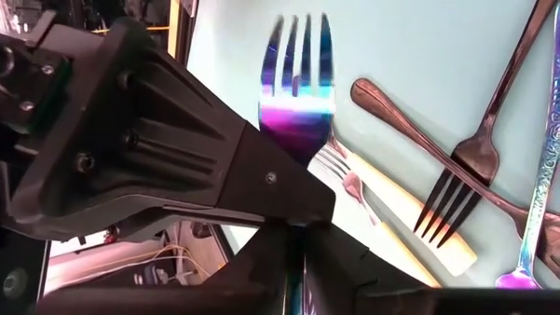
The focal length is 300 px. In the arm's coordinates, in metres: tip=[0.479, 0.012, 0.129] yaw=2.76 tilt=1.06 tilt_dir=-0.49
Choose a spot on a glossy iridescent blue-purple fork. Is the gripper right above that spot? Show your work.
Glossy iridescent blue-purple fork: at (517, 280)
Where the gripper would land: (479, 176)
Gap right in the picture ≈ 0.026 m
Gap up in the picture ≈ -0.052 m
Picture right, in the arm's axes = (cos(yaw), sin(yaw)) = (cos(2.76), sin(2.76)) = (-0.928, 0.372)
Picture up, in the arm's axes = (-sin(yaw), cos(yaw)) = (-0.372, -0.928)
Move = gap right × picture right + gap up × picture up = 0.026 × (-0.928, 0.372) + (-0.052) × (-0.372, -0.928) = (-0.005, 0.058) m
Target = tip + move = (0.479, 0.012) + (-0.005, 0.058) = (0.474, 0.070) m
Distance to move = √((-0.005)² + 0.058²) = 0.058 m
Lined up (within 0.02 m)? 0.058 ≥ 0.02, so no
